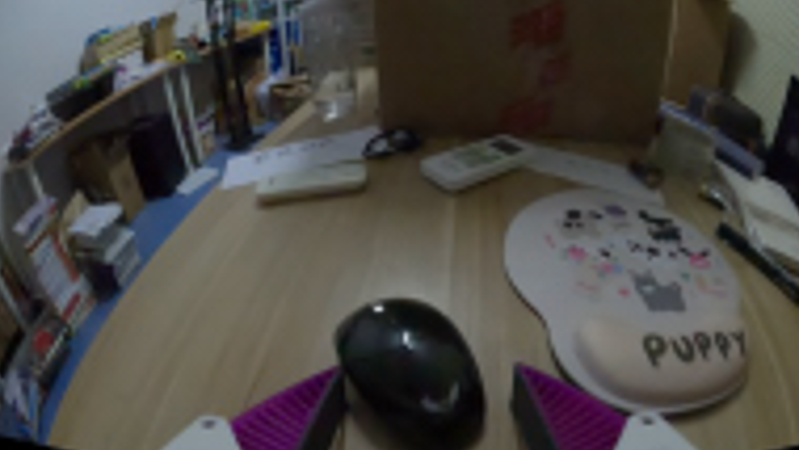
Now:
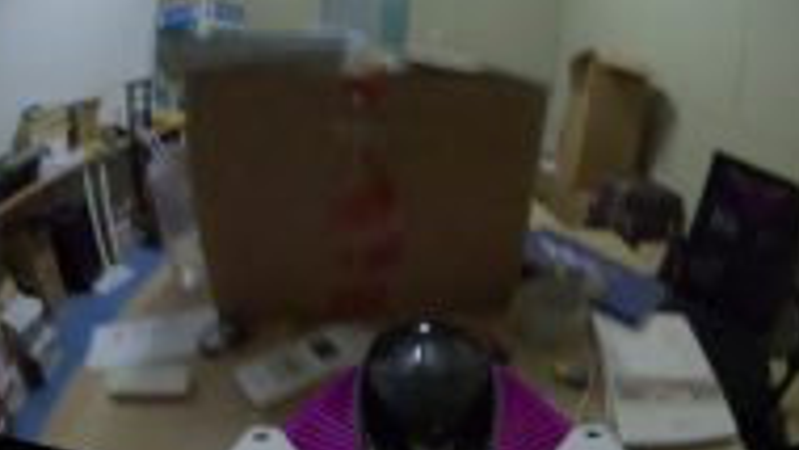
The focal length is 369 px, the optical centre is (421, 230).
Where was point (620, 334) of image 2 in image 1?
[740, 179]
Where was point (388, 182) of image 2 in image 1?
[562, 6]
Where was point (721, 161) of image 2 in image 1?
[797, 87]
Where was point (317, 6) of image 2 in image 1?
out of view
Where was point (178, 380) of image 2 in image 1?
[355, 172]
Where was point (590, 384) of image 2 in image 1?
[727, 206]
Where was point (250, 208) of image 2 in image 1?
[436, 16]
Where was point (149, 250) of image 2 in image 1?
[236, 150]
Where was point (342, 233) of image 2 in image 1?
[521, 45]
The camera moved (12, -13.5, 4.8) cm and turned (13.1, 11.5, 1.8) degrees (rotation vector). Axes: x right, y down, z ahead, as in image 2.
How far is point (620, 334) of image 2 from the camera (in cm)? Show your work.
In image 1: (740, 179)
Lens distortion: too large to triangulate
Estimated depth ≈ 44.1 cm
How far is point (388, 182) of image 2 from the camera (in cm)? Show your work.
In image 1: (562, 6)
Lens distortion: too large to triangulate
Estimated depth ≈ 40.2 cm
